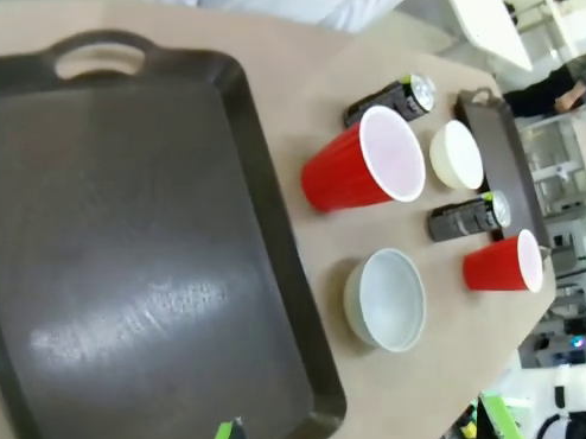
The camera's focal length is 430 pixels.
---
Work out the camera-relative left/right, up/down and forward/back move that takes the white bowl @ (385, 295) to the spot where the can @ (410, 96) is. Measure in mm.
Right 28 millimetres / up 221 millimetres / back 35 millimetres.
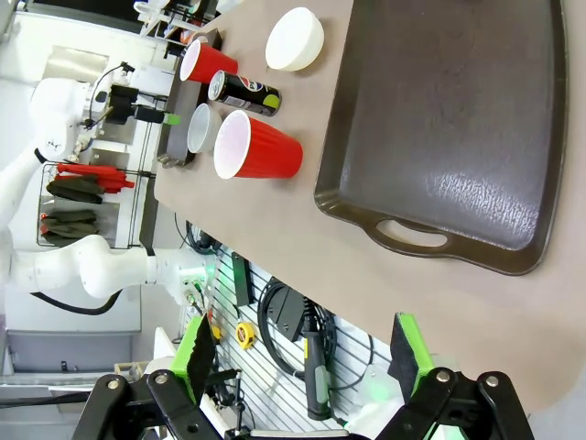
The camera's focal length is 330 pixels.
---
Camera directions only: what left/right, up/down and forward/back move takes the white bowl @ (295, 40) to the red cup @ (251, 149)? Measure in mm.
Left 59 millimetres / down 180 millimetres / back 28 millimetres.
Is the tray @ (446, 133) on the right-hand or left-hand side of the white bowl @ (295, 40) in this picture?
Right.
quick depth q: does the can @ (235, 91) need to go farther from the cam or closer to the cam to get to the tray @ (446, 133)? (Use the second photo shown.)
Closer.
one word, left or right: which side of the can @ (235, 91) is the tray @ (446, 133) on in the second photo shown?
Right.
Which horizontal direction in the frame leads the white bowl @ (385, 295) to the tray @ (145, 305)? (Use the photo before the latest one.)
Left.
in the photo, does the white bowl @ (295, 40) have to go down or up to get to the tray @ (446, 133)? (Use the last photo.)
Down.
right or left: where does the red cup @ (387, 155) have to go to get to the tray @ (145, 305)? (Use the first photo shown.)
Left.
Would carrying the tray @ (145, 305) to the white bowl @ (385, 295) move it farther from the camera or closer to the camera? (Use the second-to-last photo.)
Farther.
